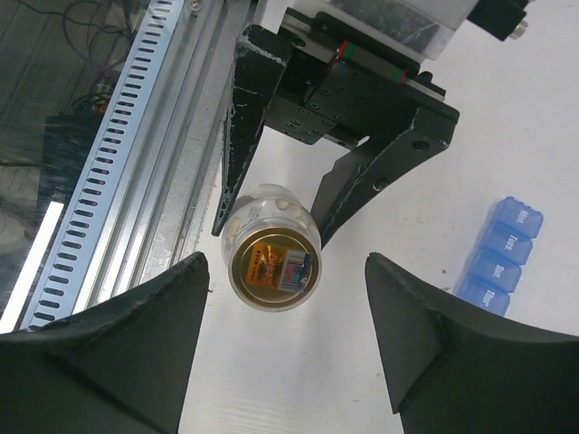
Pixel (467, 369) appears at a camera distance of 7 centimeters.
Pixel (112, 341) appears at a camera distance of 7 centimeters.
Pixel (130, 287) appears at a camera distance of 32 centimeters.
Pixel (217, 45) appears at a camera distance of 38 centimeters.
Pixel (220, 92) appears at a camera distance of 37 centimeters.
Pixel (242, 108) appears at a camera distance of 16 centimeters.
